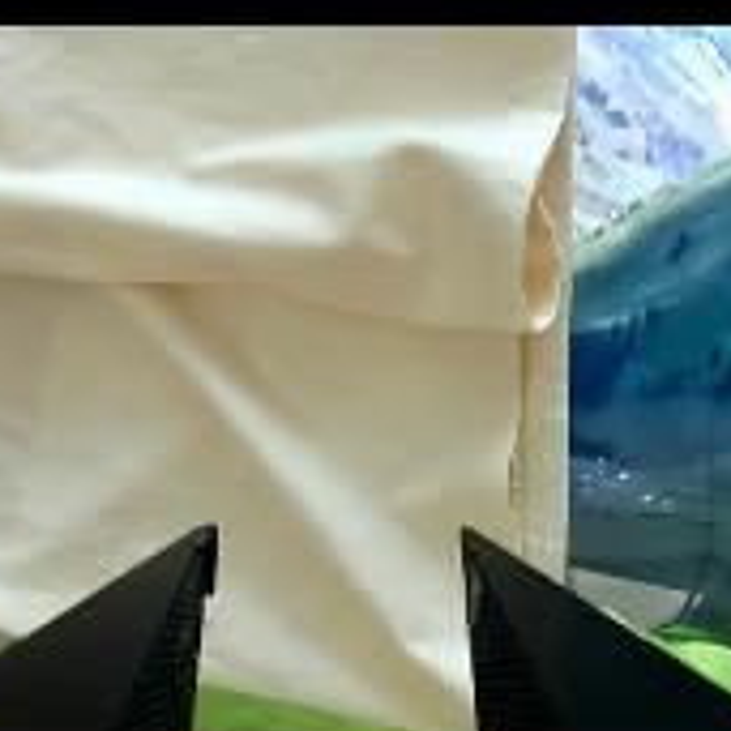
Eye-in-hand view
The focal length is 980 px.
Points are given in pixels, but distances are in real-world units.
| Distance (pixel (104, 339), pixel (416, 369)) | 142 millimeters |
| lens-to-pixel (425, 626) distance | 379 millimeters |
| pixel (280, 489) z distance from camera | 394 millimeters |
